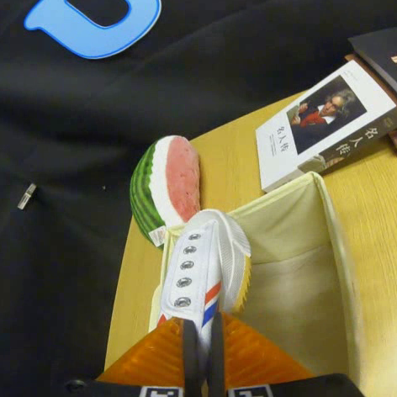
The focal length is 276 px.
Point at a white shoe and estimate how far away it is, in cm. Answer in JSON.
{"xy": [203, 268], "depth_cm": 15.1}
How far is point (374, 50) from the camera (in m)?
0.361
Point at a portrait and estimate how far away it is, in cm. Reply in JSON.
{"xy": [325, 124], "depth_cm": 38.7}
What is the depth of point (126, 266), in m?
0.663
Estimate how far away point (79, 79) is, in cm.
63.0
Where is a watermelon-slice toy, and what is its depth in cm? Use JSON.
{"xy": [166, 187], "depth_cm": 49.2}
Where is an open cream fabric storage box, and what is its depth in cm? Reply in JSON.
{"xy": [325, 285], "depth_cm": 33.5}
